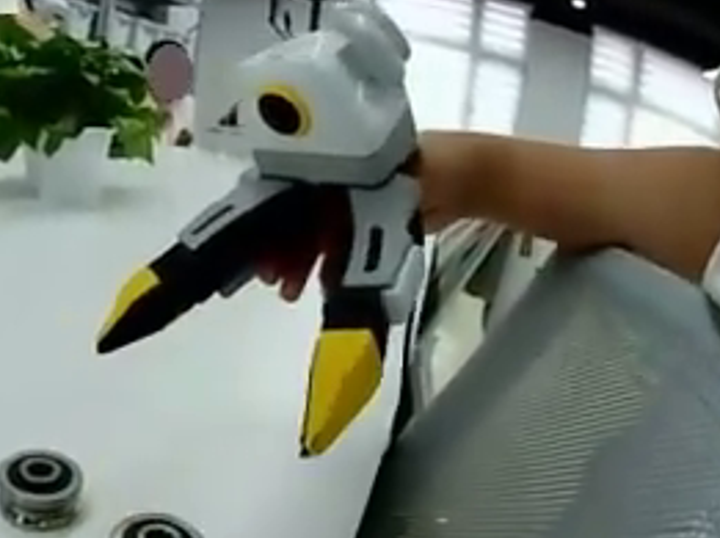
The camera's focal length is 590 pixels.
Need depth of the point at column 95, row 166 from the camera.
Answer: approximately 34.8 inches
Is it the point at column 291, row 122 or the point at column 23, row 78 that's farther from the camera?
Answer: the point at column 23, row 78
Between the point at column 291, row 122 and the point at column 321, row 238, what's the distance?
Answer: approximately 2.6 inches
How far is the point at column 428, row 84 from me, looking through this camera?
Answer: approximately 223.4 inches
For this image, determine the depth of the point at column 321, row 238.
Answer: approximately 11.8 inches
Give me the depth of the point at column 194, row 233.
Answer: approximately 11.2 inches
